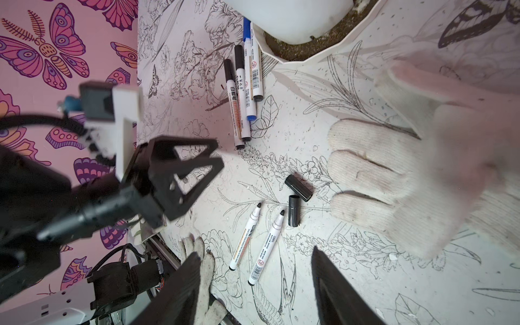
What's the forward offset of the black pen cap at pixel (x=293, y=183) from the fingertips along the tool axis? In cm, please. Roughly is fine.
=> 12 cm
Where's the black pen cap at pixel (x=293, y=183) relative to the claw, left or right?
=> Right
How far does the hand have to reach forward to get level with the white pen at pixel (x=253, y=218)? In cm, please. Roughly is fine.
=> 14 cm
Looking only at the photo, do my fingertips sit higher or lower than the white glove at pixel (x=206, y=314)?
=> Higher
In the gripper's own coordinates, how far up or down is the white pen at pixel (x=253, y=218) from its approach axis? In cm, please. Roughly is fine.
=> 10 cm down
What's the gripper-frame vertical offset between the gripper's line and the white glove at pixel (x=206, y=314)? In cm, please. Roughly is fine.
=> 32 cm down
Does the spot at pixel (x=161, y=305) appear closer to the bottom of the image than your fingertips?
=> Yes
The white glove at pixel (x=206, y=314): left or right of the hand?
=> Left
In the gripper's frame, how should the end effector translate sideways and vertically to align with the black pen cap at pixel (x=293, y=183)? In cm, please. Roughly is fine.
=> 5 cm right, then 4 cm down
